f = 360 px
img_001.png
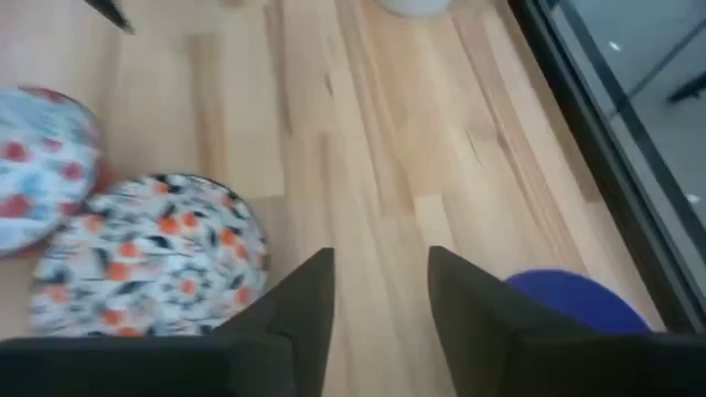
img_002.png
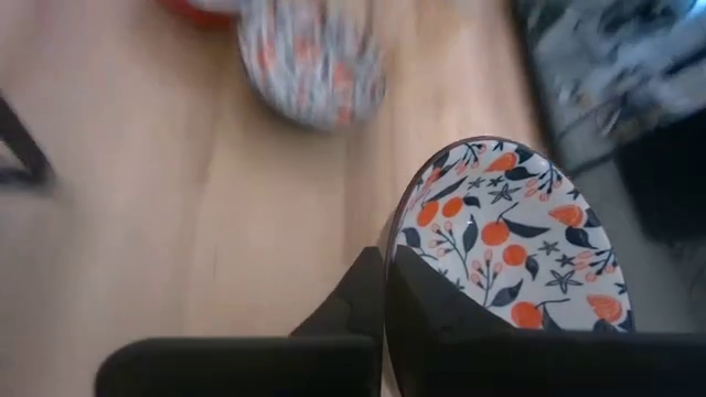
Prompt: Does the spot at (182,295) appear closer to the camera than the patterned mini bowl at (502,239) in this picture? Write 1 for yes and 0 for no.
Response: 0

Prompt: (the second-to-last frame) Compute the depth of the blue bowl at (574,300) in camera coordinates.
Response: 22.5 centimeters

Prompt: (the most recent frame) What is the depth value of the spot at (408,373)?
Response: 7.7 centimeters

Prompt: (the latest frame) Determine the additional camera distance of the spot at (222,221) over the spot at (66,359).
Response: 6.2 centimeters

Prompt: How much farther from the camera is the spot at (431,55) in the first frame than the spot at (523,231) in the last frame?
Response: 17.2 centimeters

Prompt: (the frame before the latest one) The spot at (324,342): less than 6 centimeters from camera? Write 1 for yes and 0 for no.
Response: 0

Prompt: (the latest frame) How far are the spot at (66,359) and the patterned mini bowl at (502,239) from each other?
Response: 23.9 centimeters

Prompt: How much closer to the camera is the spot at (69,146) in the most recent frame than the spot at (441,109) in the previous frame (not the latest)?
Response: 8.0 centimeters

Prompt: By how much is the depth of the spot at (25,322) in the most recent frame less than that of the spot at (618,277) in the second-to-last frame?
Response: 6.9 centimeters

